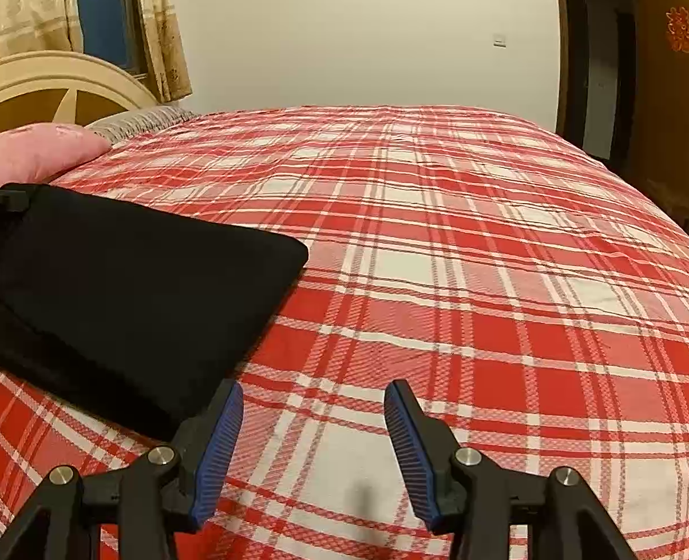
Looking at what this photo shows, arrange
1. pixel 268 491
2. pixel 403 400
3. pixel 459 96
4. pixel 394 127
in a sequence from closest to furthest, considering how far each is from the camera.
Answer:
pixel 403 400 → pixel 268 491 → pixel 394 127 → pixel 459 96

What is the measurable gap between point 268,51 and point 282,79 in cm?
22.4

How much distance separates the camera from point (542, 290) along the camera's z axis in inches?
9.63

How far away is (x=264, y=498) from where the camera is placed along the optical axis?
0.132m

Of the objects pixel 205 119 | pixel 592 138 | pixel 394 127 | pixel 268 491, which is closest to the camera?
pixel 268 491

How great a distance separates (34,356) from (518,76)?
2.584 meters

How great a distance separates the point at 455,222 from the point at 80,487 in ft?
1.158

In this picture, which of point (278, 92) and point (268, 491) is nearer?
point (268, 491)

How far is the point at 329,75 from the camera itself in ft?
6.519

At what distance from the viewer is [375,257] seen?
287 millimetres

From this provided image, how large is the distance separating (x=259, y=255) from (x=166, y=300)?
0.247ft

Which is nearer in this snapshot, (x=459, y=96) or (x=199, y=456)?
(x=199, y=456)

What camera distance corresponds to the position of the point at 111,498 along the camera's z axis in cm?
5.8

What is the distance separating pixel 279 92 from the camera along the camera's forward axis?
6.771 feet

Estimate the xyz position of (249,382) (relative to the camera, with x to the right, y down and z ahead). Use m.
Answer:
(-0.052, 0.057, 0.186)

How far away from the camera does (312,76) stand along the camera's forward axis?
1997mm

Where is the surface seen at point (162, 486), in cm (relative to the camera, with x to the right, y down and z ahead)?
(-4.2, 4.9, 6.5)

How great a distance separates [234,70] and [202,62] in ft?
0.840

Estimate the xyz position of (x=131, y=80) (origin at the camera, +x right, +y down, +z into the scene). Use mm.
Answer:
(-1108, -1107, 1427)

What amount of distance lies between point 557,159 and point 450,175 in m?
0.357

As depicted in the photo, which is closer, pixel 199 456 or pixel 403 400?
pixel 199 456

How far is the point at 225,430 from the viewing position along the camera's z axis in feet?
0.309

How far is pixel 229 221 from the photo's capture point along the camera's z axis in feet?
1.186
